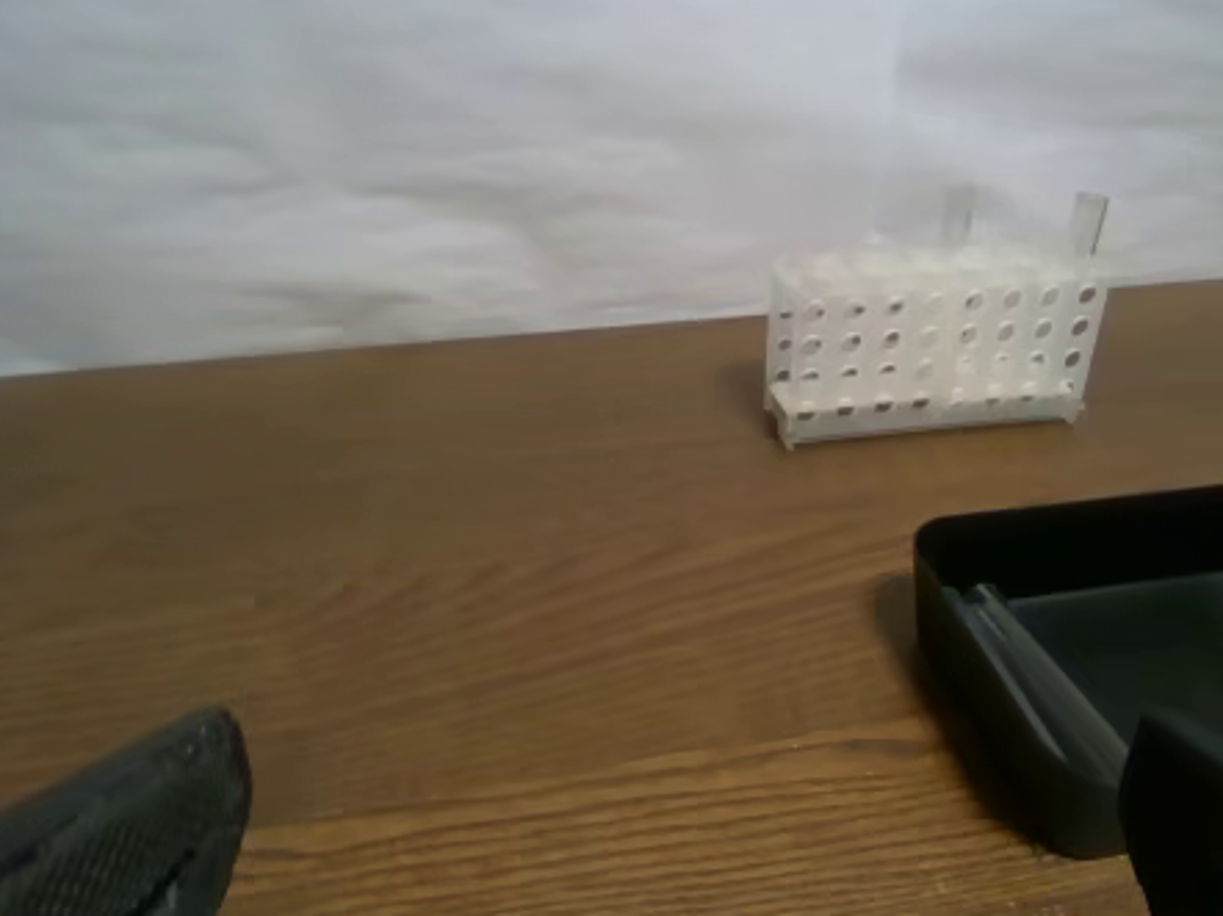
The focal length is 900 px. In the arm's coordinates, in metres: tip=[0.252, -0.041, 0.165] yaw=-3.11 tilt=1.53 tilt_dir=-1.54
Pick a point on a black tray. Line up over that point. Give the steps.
Black tray: at (1216, 601)
Where the gripper would land: below the image
Error right in the image ≈ 0.223 m
Error up in the image ≈ 0.237 m
Image right, in the arm's axes = (cos(yaw), sin(yaw)) = (cos(-3.11), sin(-3.11)) = (-1.000, -0.032)
Image up, in the arm's axes = (-sin(yaw), cos(yaw)) = (0.032, -1.000)
Move = error right × image right + error up × image up = 0.223 × (-1.000, -0.032) + 0.237 × (0.032, -1.000) = (-0.215, -0.244) m
Goal = tip + move = (0.252, -0.041) + (-0.215, -0.244) = (0.037, -0.285) m
Length of the move = √((-0.215)² + (-0.244)²) = 0.325 m
Lined up before the move (within 0.02 m)? 0.325 ≥ 0.02, so no
